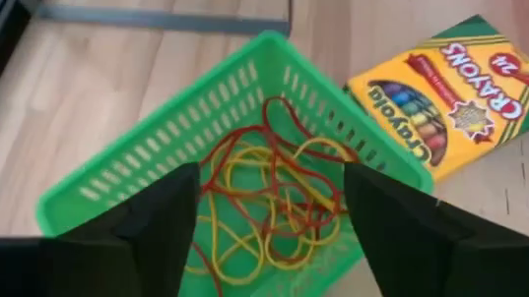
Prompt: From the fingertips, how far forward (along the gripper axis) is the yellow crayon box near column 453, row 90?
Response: I'd say 7.8 cm.

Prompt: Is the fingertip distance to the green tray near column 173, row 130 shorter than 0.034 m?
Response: no

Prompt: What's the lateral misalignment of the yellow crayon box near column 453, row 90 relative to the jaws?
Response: Should be 10.8 cm to the right.

